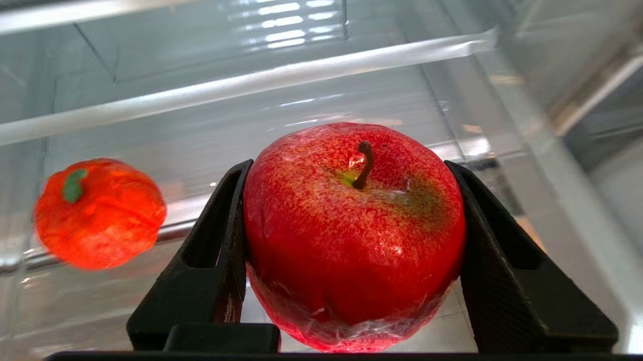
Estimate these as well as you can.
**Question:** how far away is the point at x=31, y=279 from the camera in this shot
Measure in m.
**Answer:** ~0.297 meters

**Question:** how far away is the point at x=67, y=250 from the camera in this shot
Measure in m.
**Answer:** ~0.213 meters

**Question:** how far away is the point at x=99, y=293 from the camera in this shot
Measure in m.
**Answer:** ~0.293 meters

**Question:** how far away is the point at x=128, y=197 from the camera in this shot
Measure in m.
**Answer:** ~0.231 meters

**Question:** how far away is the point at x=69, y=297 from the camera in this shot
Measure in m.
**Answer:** ~0.291 meters

